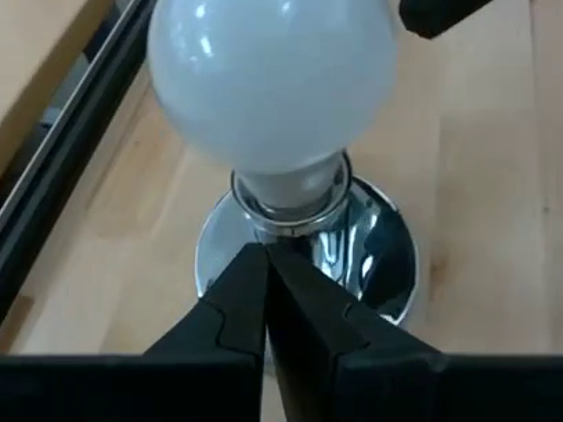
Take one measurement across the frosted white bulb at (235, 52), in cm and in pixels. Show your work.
Real size ≈ 5.8 cm
Opposite edges: (148, 52), (394, 52)
Apparent size = 394 − 148 = 246 px
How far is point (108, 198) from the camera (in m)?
0.256
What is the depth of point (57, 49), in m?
0.339
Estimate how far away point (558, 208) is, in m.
0.204
